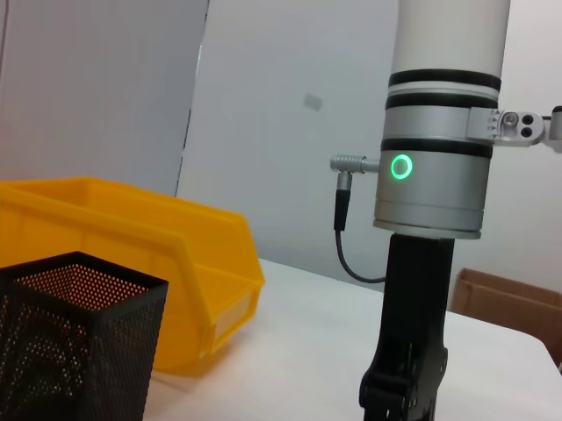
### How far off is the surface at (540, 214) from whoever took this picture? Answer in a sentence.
The surface at (540, 214) is at a depth of 265.2 cm.

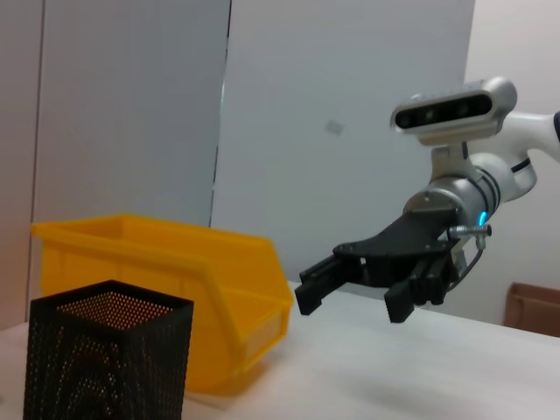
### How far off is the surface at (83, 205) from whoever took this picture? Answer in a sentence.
The surface at (83, 205) is at a depth of 64.4 cm.

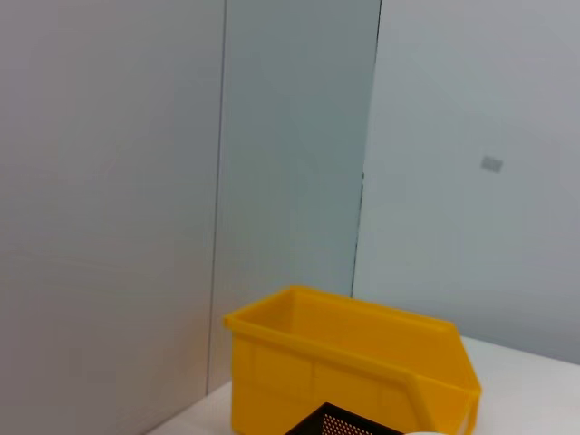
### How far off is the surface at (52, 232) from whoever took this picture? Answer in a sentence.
The surface at (52, 232) is at a depth of 41.9 cm.

